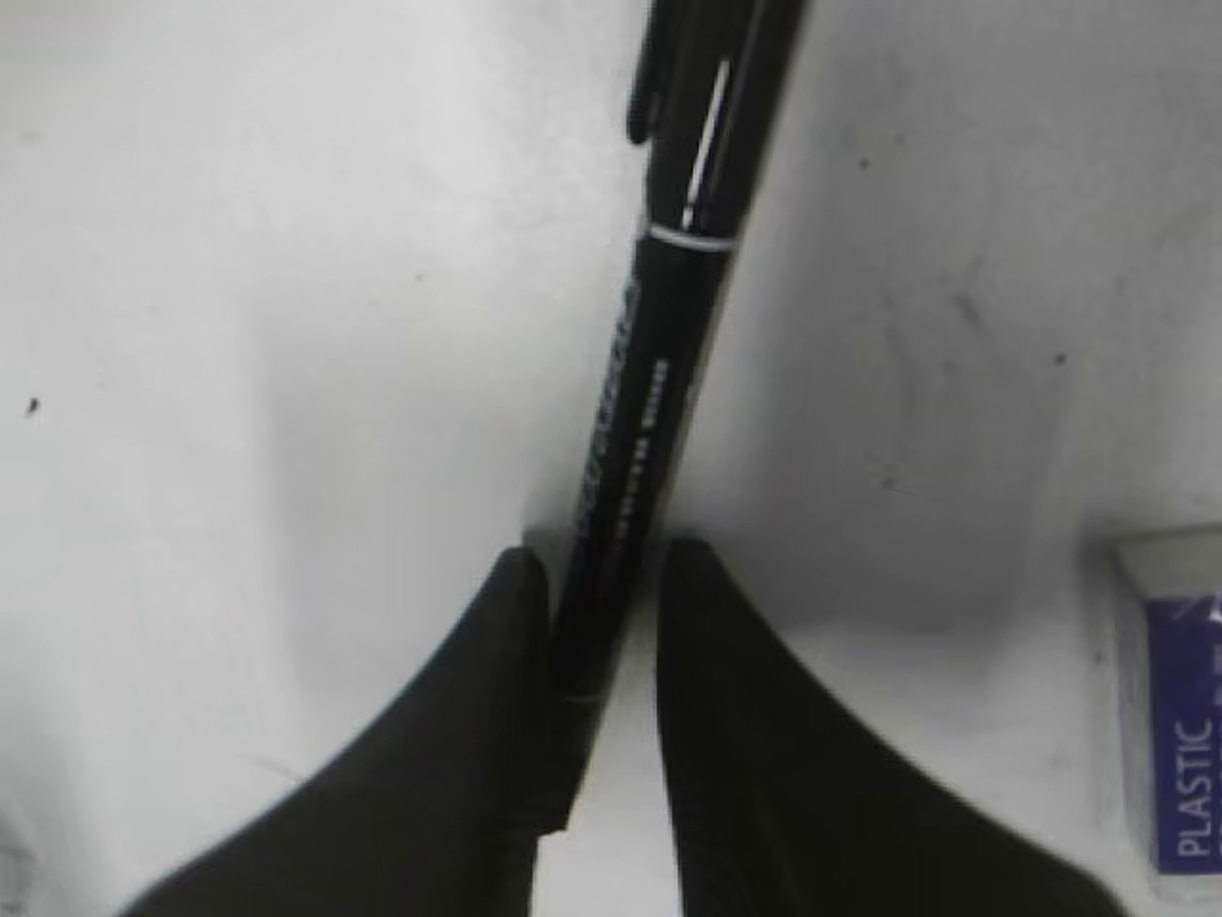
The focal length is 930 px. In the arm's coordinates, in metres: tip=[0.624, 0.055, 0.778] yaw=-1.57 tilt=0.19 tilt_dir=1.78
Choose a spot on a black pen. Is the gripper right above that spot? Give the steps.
Black pen: pixel (715, 56)
Going straight down, the gripper lands at: (604, 619)
Gap right in the image ≈ 0.010 m
Gap up in the image ≈ 0.069 m
Image right, in the arm's axes = (cos(yaw), sin(yaw)) = (cos(-1.57), sin(-1.57)) = (0.001, -1.000)
Image up, in the arm's axes = (-sin(yaw), cos(yaw)) = (1.000, 0.001)
Move = gap right × image right + gap up × image up = 0.010 × (0.001, -1.000) + 0.069 × (1.000, 0.001) = (0.069, -0.010) m
New position = tip + move = (0.624, 0.055) + (0.069, -0.010) = (0.693, 0.045) m
Length of the move = √(0.069² + (-0.010)²) = 0.070 m
Lined up (within 0.02 m)? 0.070 ≥ 0.02, so no
